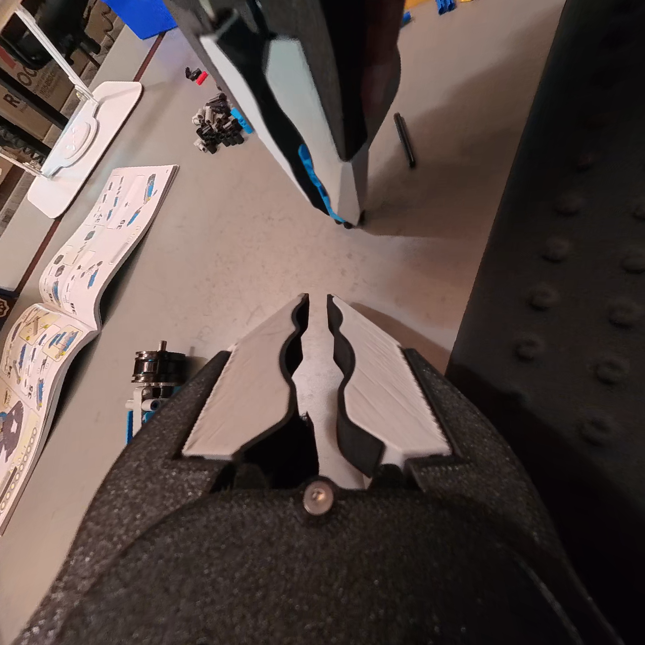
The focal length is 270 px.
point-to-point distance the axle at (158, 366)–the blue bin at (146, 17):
536 mm.
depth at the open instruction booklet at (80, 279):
269 mm.
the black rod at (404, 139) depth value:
174 mm.
